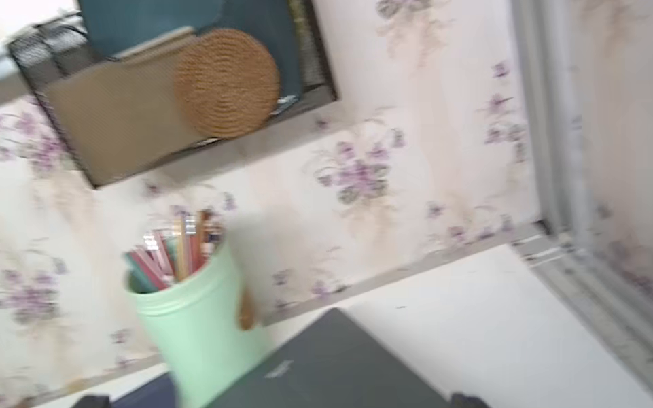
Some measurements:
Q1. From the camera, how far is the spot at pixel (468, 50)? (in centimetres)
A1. Around 54.5 centimetres.

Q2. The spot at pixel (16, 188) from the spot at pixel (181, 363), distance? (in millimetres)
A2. Roughly 295 millimetres.

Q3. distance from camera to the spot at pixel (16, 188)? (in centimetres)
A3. The spot at pixel (16, 188) sits about 52.0 centimetres away.

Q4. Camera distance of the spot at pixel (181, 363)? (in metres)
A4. I'd say 0.450 metres.

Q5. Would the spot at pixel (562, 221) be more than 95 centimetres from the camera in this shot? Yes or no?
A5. No

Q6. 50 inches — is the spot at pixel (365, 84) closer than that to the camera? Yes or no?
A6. Yes

